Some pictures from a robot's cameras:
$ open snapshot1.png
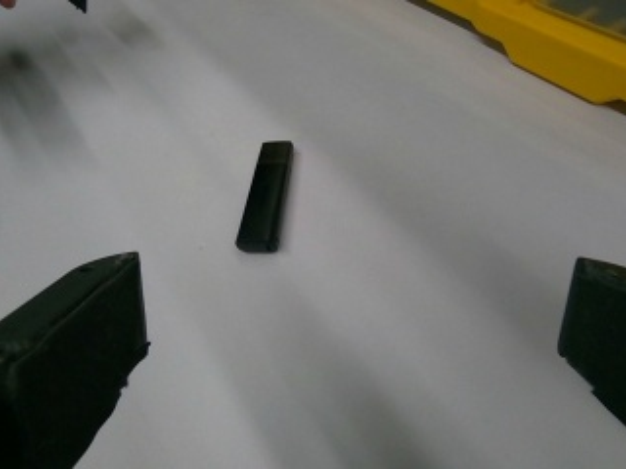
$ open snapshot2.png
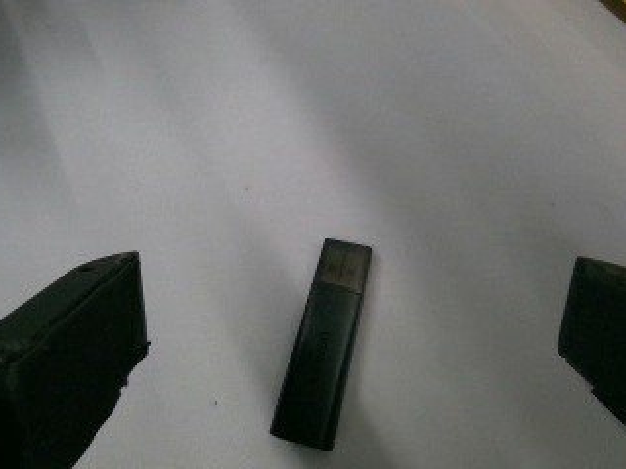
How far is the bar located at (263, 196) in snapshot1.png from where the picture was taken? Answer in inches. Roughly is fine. The camera is separated from the bar located at (263, 196) in snapshot1.png by 8 inches.
